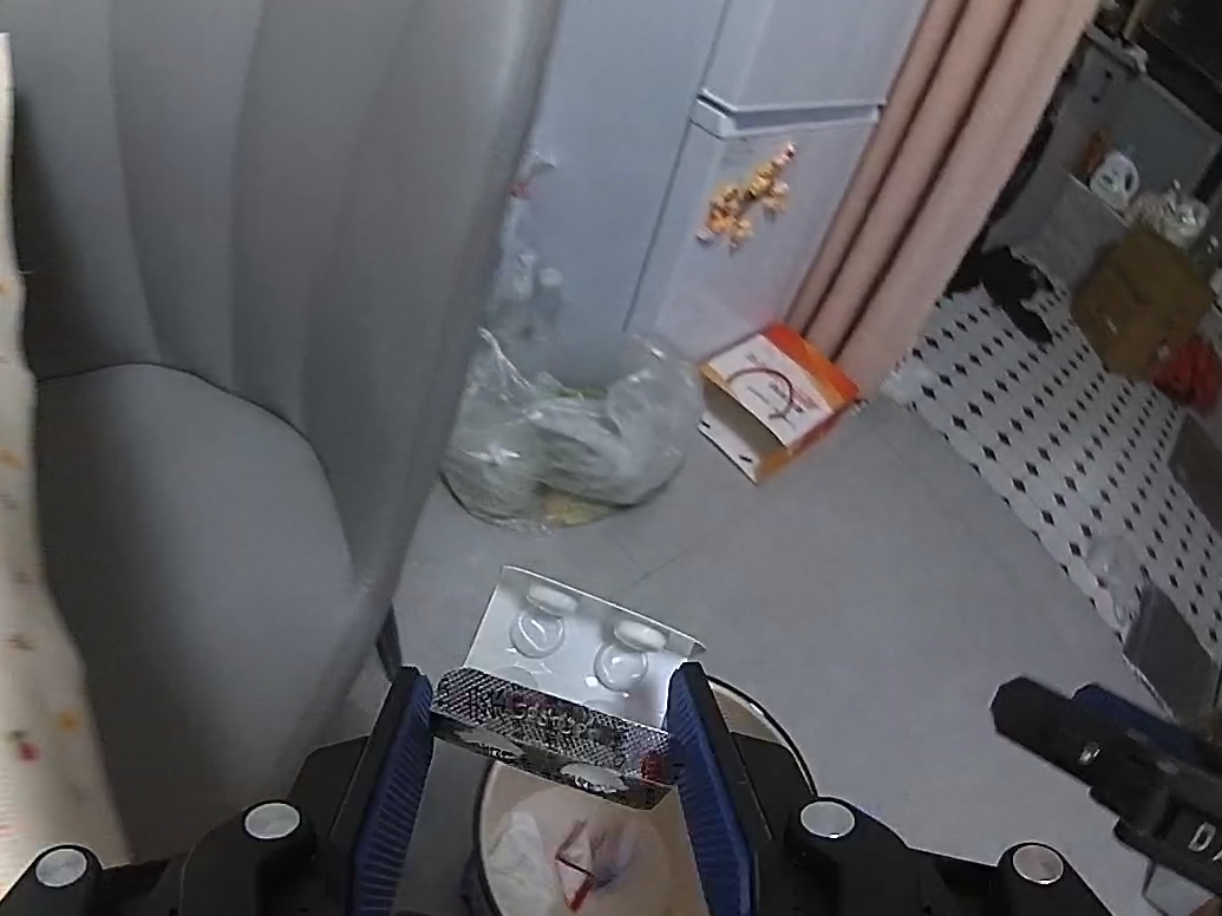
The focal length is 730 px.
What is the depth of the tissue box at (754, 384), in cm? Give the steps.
Real size ≈ 21.9 cm
Opposite edges: (722, 352), (813, 443)
Size in pixels = sqrt((813 - 722)^2 + (443 - 352)^2) = 129 px
Distance from the camera = focal length * real size / size in pixels = 730 * 21.9 / 129 = 123.9 cm
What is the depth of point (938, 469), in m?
1.313
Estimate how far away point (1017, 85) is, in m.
0.767
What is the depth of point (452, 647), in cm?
92.9
